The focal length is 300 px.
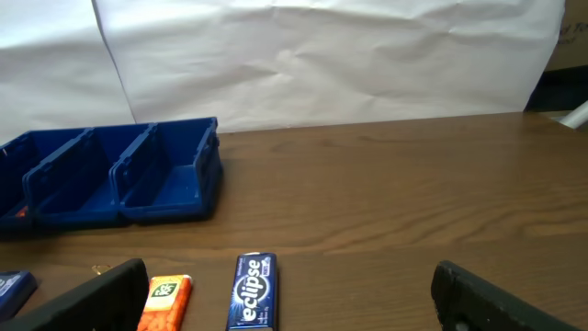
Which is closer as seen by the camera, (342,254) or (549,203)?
(342,254)

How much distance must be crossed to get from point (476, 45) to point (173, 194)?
23.10 inches

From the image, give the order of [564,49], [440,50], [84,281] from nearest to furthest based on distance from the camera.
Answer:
[84,281] → [440,50] → [564,49]

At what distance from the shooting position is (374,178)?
0.445 meters

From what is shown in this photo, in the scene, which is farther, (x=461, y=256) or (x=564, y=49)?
(x=564, y=49)

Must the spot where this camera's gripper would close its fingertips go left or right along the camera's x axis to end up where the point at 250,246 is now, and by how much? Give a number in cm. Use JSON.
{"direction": "left", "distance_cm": 4.8}

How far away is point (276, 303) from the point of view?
0.254 metres

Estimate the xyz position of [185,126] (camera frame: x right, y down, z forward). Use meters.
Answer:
(-0.167, -0.065, 0.467)

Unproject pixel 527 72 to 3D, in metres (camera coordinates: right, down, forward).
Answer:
(0.463, -0.189, 0.586)

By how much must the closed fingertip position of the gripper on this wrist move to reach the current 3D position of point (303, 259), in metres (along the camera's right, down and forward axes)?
(0.012, 0.066, 0.219)

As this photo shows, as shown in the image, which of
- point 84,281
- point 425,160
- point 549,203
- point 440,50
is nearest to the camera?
point 84,281

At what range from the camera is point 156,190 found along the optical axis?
1.413 ft

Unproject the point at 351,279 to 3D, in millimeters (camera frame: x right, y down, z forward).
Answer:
(58, 108, 294)

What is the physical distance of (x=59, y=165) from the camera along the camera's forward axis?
1.246 feet

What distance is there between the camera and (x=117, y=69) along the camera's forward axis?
532 millimetres

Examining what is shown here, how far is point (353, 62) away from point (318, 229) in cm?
33.6

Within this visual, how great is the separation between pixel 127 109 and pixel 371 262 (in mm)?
522

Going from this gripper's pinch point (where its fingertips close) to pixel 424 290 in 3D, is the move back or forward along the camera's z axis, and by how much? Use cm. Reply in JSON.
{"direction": "forward", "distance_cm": 17.9}

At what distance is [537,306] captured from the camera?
258mm

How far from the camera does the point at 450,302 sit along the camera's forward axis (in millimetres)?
88

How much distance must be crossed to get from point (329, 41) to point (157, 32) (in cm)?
29.2

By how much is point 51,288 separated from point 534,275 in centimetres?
47.8

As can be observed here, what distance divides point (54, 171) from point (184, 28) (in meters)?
0.294

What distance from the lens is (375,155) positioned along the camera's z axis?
1.651 feet

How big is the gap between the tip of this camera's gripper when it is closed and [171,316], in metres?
0.207

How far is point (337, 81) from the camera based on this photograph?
22.23 inches

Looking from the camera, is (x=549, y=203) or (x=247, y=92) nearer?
(x=549, y=203)
